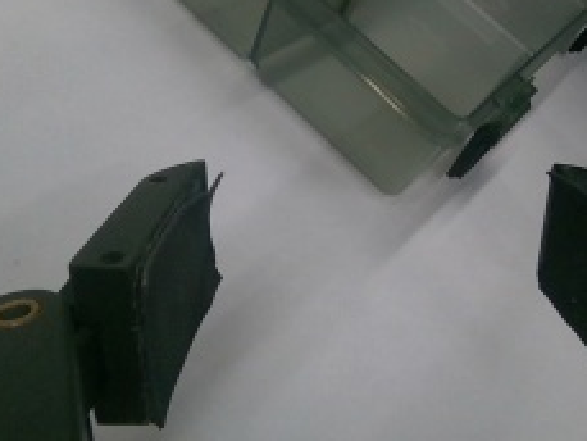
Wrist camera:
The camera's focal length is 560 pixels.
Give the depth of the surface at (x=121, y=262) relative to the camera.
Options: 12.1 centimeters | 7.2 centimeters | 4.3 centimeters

7.2 centimeters

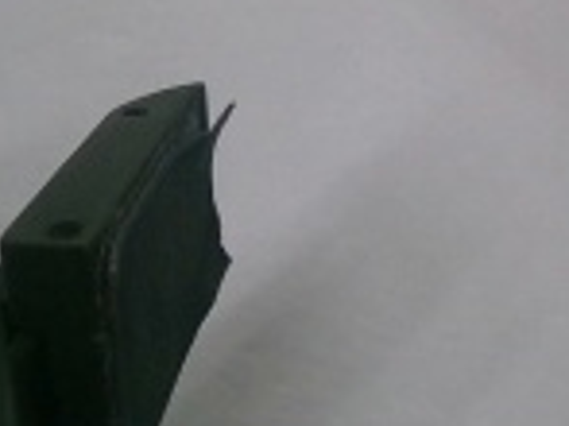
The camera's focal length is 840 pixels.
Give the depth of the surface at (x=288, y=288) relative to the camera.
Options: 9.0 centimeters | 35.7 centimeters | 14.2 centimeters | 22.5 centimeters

14.2 centimeters

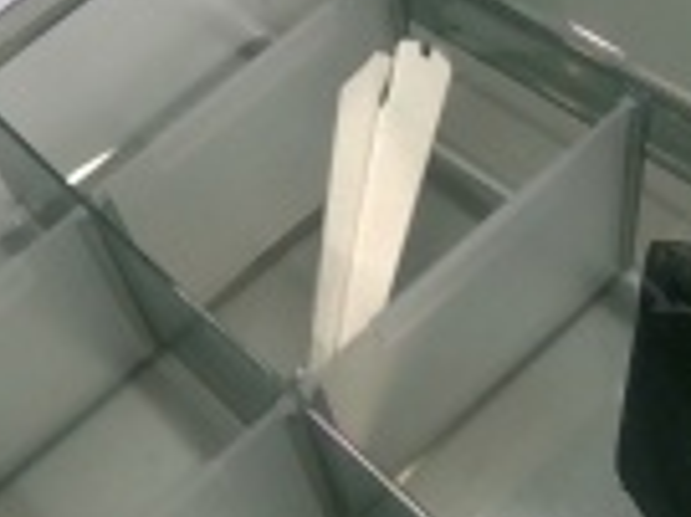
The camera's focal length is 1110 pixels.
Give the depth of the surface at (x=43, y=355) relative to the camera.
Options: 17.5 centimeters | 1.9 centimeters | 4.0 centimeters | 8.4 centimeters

17.5 centimeters

